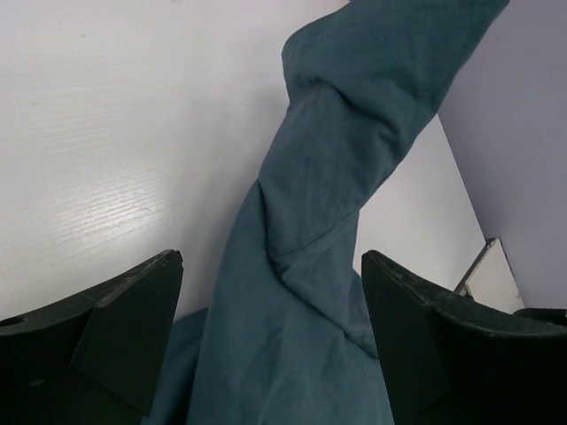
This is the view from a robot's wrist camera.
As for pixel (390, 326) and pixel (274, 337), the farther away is pixel (274, 337).
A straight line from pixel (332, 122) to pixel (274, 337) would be 6.1 inches long.
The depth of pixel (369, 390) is 11.8 inches.
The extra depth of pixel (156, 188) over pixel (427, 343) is 7.2 inches.
